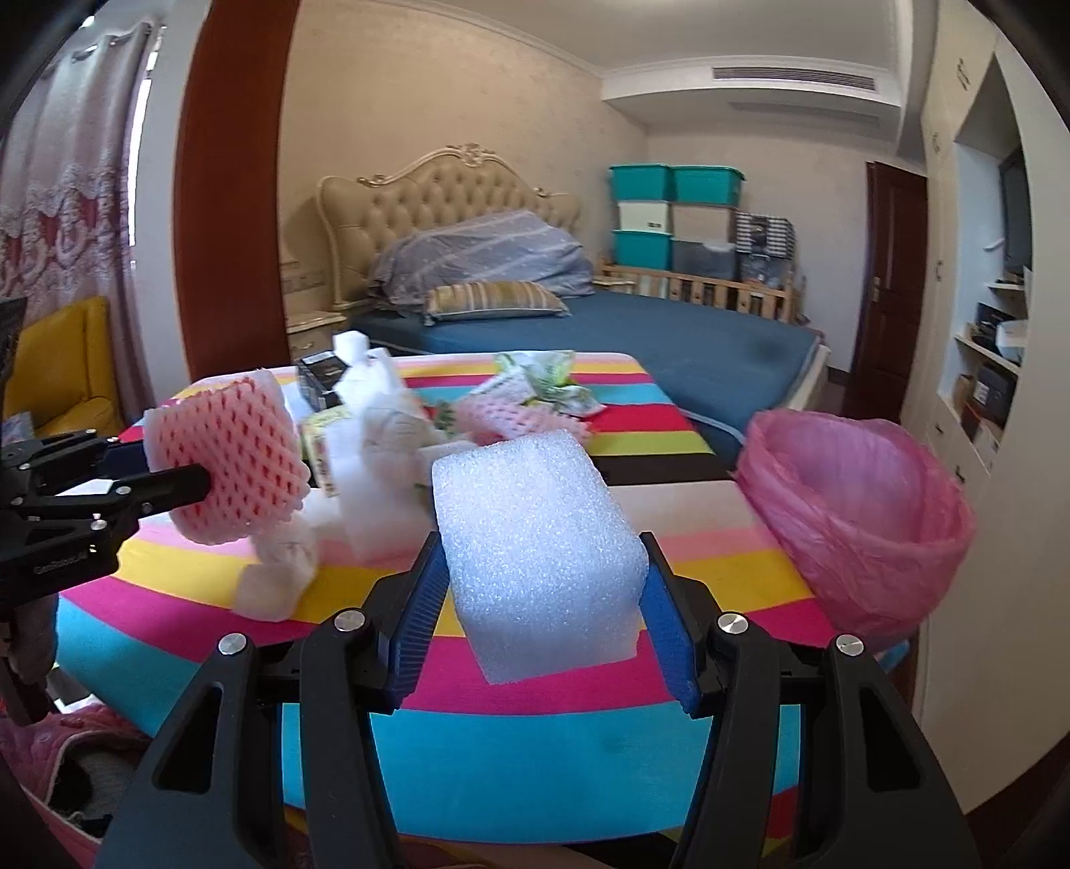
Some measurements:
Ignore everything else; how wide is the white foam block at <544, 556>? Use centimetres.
about 5.1 centimetres

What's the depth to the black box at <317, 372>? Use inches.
about 12.7 inches

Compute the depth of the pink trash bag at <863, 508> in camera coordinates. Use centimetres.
about 34.6 centimetres

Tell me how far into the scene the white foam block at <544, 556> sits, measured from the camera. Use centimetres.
about 10.6 centimetres

